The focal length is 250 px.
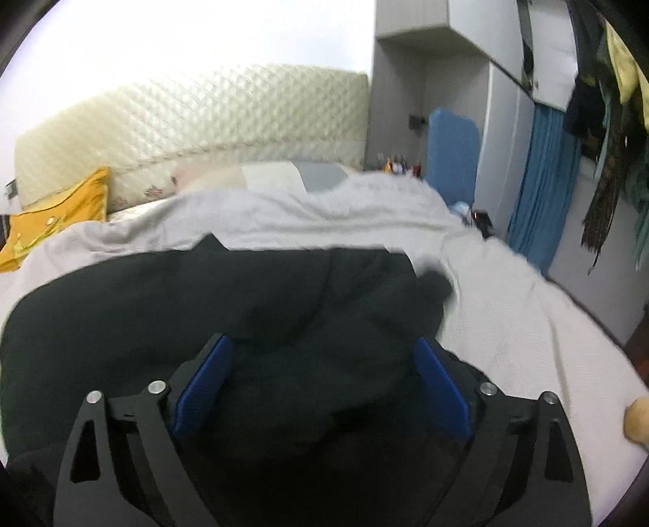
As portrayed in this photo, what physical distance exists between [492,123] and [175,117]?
1341 mm

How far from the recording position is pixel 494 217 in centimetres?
122.6

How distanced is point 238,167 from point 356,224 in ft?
1.42

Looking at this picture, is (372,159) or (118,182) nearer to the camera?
(118,182)

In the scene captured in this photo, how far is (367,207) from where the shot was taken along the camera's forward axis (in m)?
0.60

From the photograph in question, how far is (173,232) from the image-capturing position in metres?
0.46

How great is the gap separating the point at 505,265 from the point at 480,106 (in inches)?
34.03

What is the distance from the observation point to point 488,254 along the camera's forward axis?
507 millimetres

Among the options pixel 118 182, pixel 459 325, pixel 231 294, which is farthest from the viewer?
pixel 118 182

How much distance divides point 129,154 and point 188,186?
0.37 meters

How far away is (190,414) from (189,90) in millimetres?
1029

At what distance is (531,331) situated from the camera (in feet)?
0.97

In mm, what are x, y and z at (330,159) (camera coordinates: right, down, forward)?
(27, -463, 1049)

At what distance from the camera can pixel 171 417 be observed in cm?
5.6

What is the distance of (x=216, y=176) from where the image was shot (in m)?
0.66

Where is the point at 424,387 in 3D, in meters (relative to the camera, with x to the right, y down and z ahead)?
(0.044, 0.054, 0.095)

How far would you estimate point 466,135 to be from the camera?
813 millimetres

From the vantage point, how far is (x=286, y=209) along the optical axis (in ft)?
1.78

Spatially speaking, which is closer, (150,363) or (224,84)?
(150,363)

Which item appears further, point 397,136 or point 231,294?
point 397,136

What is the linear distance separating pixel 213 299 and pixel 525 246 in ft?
6.40

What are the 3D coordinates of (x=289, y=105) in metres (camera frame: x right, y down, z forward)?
(-0.139, -0.630, 0.849)

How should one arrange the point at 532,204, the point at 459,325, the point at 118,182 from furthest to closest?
the point at 532,204 → the point at 118,182 → the point at 459,325
